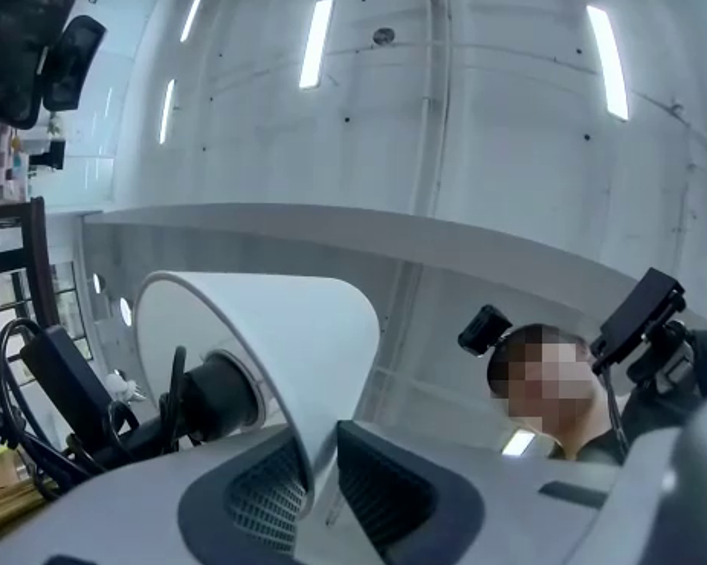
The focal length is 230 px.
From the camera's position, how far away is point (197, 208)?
167.9cm

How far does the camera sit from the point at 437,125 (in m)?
2.092

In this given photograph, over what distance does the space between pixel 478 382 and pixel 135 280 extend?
22.770 ft

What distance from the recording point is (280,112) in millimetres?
2886

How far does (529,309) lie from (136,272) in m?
7.128

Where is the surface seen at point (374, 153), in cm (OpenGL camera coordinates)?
(26.8, 146.2, -251.3)

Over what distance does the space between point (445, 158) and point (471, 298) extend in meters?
1.378

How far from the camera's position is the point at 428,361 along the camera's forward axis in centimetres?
240.6

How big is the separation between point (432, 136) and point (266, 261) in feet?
8.438

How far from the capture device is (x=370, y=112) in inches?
96.88

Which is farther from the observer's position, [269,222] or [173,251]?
[173,251]

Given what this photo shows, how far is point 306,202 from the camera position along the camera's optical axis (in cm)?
293.4

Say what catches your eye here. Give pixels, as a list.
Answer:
- shade (269,327)

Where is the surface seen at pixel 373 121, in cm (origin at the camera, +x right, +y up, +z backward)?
(27.2, 186.1, -246.2)

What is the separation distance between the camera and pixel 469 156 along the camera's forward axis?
2.045 metres

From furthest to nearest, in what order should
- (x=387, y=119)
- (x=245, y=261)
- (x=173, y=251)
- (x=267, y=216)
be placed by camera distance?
(x=173, y=251)
(x=245, y=261)
(x=387, y=119)
(x=267, y=216)

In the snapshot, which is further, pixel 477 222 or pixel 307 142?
pixel 307 142

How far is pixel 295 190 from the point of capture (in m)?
2.969
